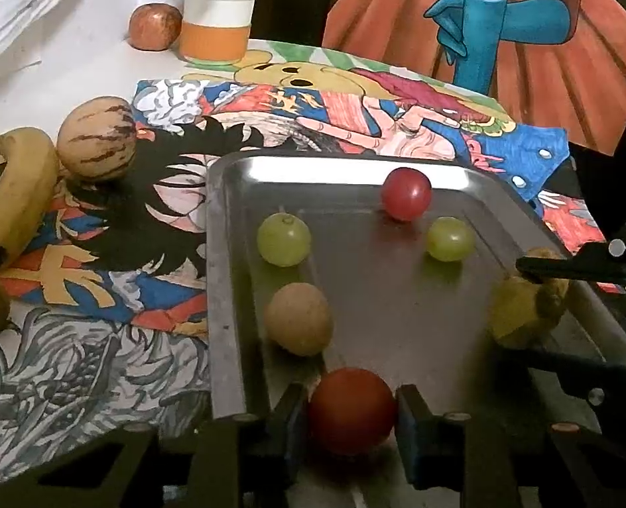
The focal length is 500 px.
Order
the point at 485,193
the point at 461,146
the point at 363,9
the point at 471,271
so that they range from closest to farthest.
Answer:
1. the point at 471,271
2. the point at 485,193
3. the point at 461,146
4. the point at 363,9

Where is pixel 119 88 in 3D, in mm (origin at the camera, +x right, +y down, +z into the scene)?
(-182, -155, 417)

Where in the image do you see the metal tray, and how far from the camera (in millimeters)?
[223, 296], 195 millimeters

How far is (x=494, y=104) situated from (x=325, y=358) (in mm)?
490

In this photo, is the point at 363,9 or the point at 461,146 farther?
the point at 363,9

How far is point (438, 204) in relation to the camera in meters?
0.310

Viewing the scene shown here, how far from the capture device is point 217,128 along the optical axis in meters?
0.356

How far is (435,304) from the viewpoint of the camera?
23.1cm

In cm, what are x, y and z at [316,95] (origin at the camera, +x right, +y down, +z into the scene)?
(0.2, -12.8, 38.1)

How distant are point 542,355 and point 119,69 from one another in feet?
1.544

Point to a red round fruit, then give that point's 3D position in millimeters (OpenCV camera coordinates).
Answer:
(351, 409), at (11, 45, 136)

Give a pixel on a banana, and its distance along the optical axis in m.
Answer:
(18,192), 0.201 m

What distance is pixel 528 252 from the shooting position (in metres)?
0.272

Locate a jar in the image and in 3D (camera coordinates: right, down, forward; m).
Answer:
(218, 14), at (-0.104, -0.255, 0.475)

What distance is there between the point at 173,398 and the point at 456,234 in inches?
6.52

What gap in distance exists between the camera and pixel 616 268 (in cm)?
16.0

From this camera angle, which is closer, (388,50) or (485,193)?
(485,193)

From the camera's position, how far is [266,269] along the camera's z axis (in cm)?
23.2

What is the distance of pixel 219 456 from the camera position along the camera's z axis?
0.287 ft

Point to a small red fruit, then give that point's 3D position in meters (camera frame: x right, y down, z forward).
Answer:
(406, 194), at (0.053, -0.034, 0.276)

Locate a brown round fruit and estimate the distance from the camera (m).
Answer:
(298, 326), 0.182 m

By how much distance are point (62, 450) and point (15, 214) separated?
112 millimetres

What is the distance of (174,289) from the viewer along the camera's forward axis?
21.1 centimetres
